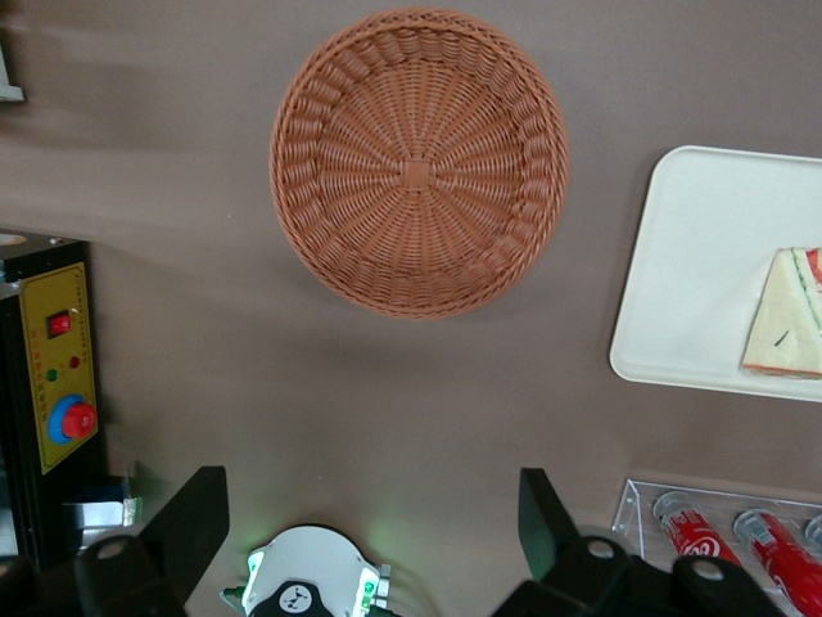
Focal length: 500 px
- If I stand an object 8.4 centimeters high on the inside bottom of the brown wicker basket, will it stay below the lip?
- No
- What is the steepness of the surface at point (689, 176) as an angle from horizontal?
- 1°
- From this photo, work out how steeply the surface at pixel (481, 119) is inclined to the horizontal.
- 3°
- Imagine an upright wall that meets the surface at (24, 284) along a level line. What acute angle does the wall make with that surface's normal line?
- 89°
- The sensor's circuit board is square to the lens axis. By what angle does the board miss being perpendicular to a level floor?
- 72°
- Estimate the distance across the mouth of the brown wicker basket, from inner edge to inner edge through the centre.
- 27.3 centimeters
